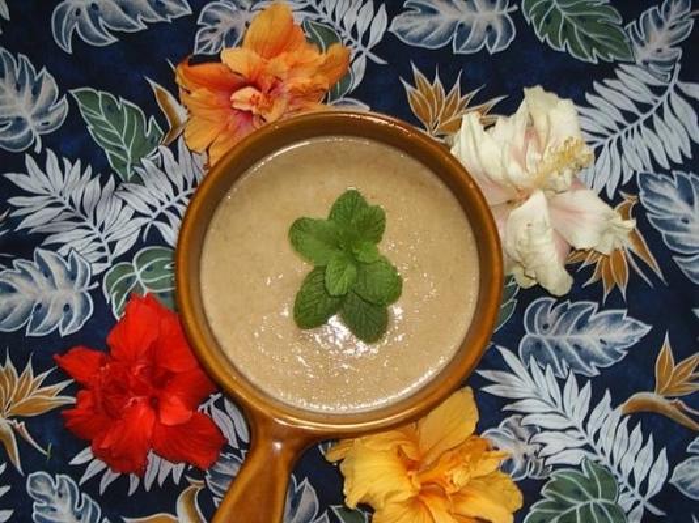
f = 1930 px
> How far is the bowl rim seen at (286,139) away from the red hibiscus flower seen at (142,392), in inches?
Somewhere around 5.7 in.
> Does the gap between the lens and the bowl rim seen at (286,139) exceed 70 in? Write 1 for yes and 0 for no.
0
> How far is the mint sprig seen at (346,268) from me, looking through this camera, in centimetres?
It's roughly 92.0 cm from the lens.
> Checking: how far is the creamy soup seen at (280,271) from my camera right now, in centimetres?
It's about 94.6 cm away.
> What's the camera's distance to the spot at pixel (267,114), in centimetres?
Estimated at 96.6 cm.
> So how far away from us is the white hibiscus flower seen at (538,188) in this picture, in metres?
Approximately 0.939 m.
